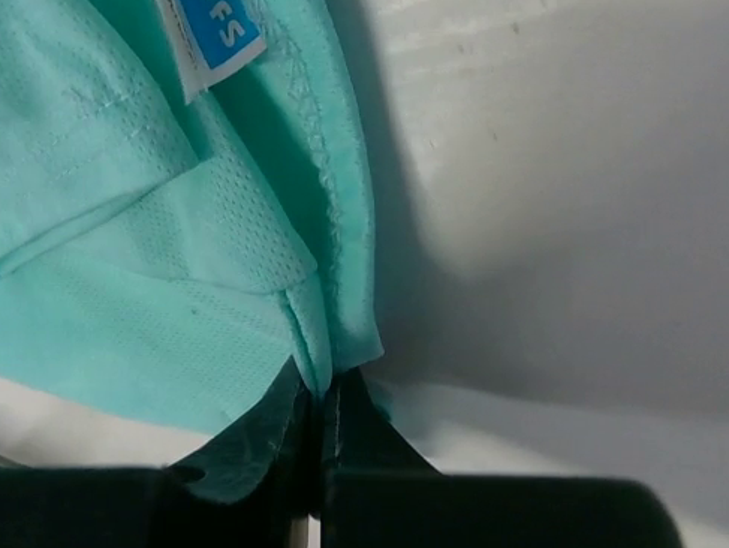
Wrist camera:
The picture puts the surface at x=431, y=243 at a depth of 0.113 m.
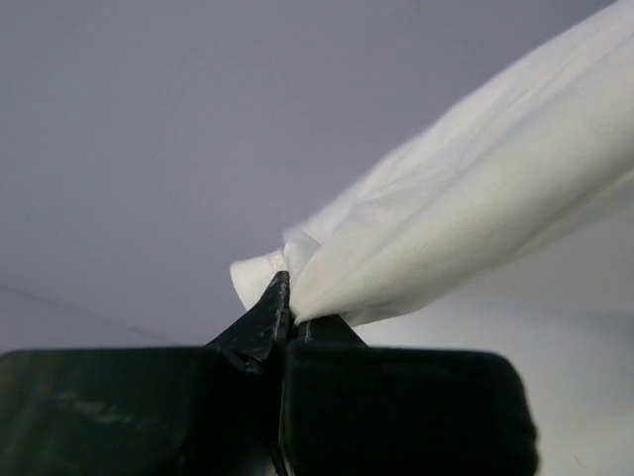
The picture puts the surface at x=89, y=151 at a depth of 0.381 m.
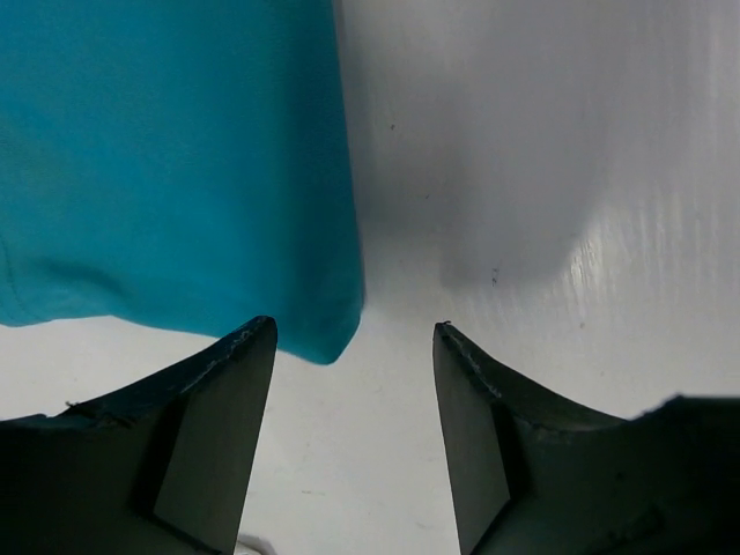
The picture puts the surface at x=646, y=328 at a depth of 0.147 m.
